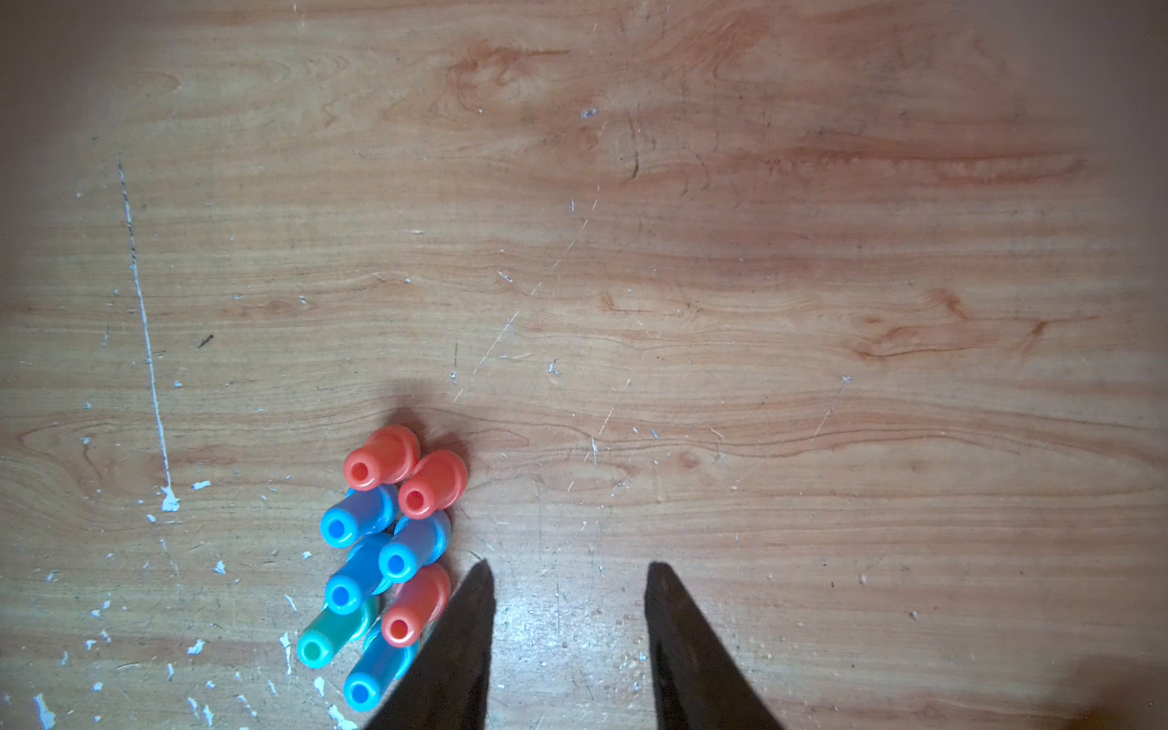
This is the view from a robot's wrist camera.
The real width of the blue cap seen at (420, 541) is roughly 2 centimetres.
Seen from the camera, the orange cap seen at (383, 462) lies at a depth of 18 centimetres.
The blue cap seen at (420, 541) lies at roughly 19 centimetres from the camera.
